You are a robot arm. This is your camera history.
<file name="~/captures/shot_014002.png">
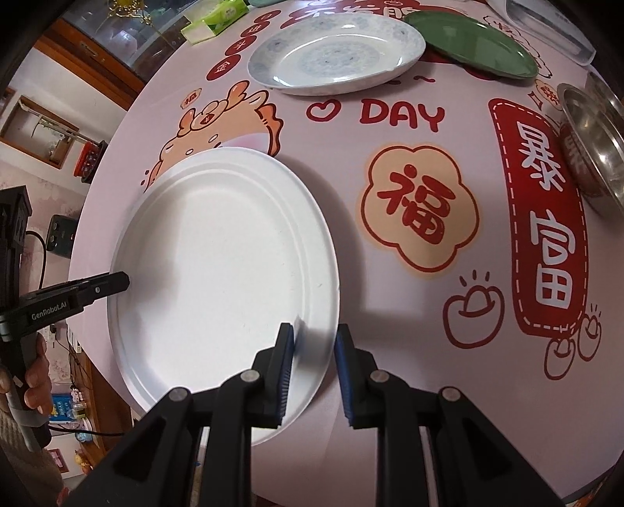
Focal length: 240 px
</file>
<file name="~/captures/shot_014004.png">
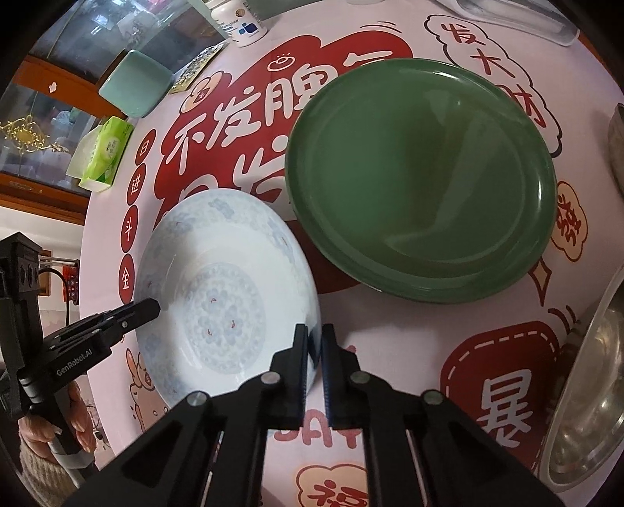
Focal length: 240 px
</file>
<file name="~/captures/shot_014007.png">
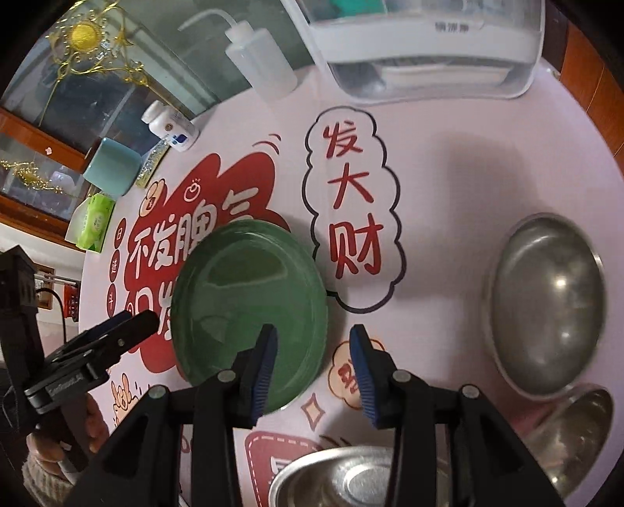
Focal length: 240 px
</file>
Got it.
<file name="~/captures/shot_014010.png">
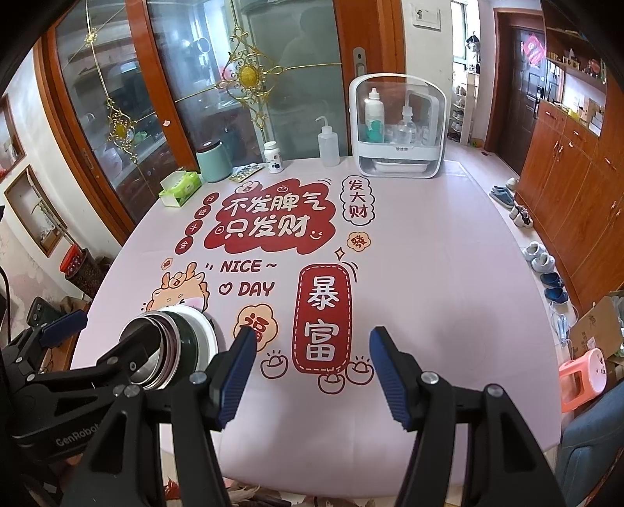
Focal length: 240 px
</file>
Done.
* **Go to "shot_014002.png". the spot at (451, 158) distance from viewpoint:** 5.4 inches
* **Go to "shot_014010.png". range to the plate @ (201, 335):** 14.8 inches
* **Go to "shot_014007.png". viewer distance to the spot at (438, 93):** 7.1 inches
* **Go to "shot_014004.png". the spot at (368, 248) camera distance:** 5.1 inches
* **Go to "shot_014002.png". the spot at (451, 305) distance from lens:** 5.0 inches
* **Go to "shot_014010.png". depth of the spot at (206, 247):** 21.5 inches
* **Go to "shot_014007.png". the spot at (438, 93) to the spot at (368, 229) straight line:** 7.2 inches
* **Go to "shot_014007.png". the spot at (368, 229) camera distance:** 7.5 inches
